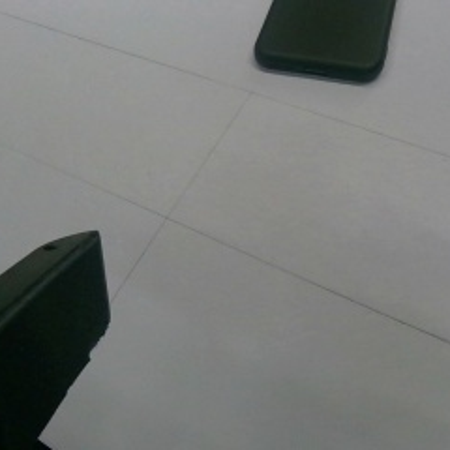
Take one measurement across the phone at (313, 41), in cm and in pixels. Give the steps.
True size ≈ 8.0 cm
Endpoints: (255, 41), (387, 41)
Apparent size = 387 - 255 = 132 px
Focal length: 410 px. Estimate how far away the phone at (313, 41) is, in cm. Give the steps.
Depth = focal length × true size / apparent size = 410 × 8.0 / 132 = 24.8 cm
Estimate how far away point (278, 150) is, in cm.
22.4
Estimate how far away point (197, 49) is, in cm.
26.4
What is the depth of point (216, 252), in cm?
20.0
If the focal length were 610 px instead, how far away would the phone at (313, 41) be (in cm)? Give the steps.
Depth = focal length × true size / apparent size = 610 × 8.0 / 132 = 37.0 cm
